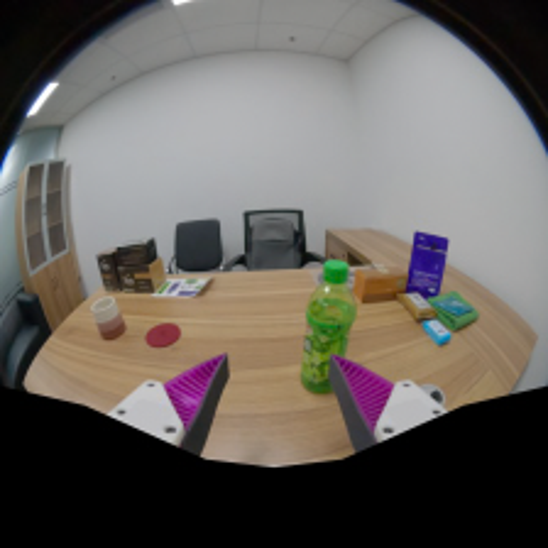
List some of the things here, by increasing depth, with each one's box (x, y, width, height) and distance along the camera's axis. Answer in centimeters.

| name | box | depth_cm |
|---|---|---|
| green plastic bottle | [301, 259, 56, 135] | 22.8 |
| blue small packet | [423, 320, 27, 25] | 35.2 |
| white and pink cup | [91, 296, 34, 44] | 36.3 |
| red round coaster | [147, 323, 34, 24] | 42.2 |
| purple package | [406, 232, 42, 66] | 49.9 |
| black and brown box | [352, 264, 57, 39] | 51.5 |
| black and brown box | [117, 237, 40, 30] | 56.3 |
| black and brown box | [98, 247, 22, 44] | 56.6 |
| black and brown box | [117, 257, 49, 37] | 58.7 |
| white booklet | [154, 279, 56, 19] | 64.9 |
| black office chair | [225, 208, 100, 64] | 129.7 |
| black office chair | [169, 218, 54, 56] | 148.7 |

